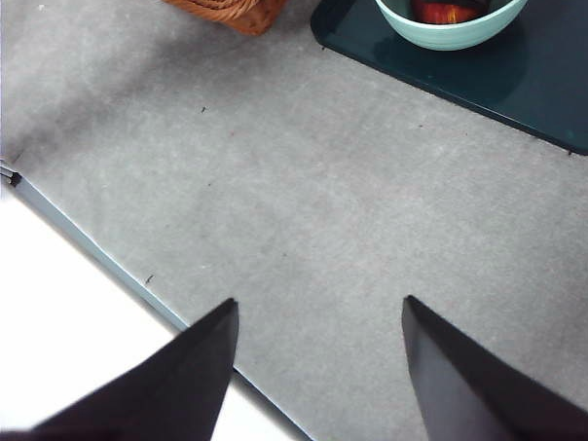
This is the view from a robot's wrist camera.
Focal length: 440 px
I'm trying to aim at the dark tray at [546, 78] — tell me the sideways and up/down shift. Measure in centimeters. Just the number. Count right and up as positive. (16.3, 4.3)
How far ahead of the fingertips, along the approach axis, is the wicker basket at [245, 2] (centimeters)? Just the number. 27.8
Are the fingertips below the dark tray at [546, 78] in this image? yes
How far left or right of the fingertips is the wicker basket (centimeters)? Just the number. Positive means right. -5.8
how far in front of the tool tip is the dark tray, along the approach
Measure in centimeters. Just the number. 22.5
